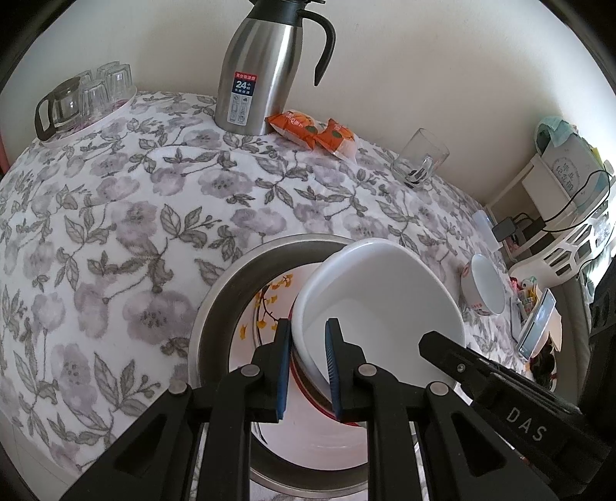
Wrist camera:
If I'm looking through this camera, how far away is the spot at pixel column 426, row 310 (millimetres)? Roughly 153 mm.
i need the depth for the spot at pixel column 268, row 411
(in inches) Estimated at 2.6 in.
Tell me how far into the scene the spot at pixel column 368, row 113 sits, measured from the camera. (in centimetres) Around 45.9 cm.
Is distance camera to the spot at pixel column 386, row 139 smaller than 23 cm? no
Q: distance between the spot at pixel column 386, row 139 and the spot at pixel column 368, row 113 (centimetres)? Roughly 8.6 cm.
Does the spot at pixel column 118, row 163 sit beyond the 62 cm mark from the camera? no
